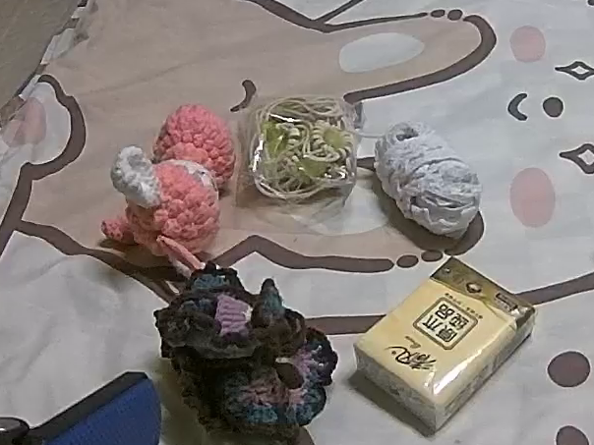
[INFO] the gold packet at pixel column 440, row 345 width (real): 0.076 m.
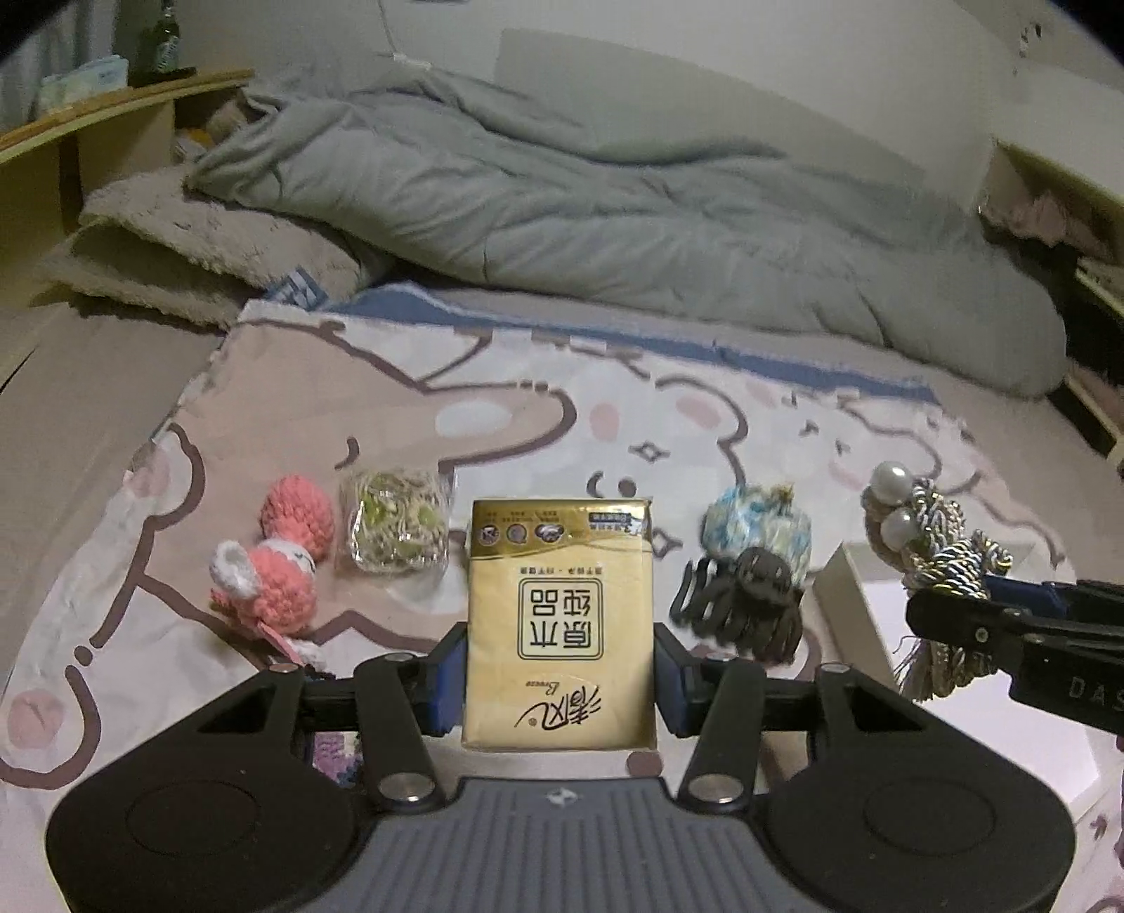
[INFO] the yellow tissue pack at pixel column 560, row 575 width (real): 0.050 m.
